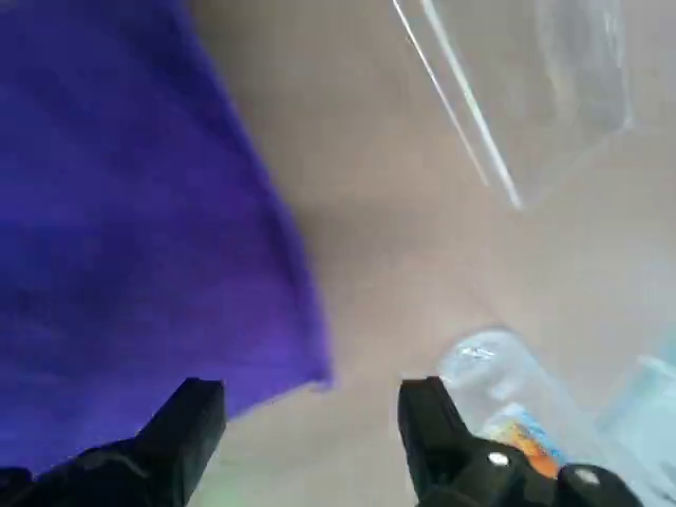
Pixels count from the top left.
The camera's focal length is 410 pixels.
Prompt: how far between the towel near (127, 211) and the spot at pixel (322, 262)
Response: 11.4cm

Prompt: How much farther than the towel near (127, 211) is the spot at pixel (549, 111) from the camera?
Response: 5.0cm

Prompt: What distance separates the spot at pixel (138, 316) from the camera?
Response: 23.8cm

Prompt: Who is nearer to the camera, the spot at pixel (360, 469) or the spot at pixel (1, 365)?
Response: the spot at pixel (1, 365)

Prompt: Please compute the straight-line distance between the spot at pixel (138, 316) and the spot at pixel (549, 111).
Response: 27.6cm

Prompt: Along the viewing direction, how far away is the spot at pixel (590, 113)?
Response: 26.1cm

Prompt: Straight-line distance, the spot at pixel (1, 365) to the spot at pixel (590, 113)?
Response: 38.3cm

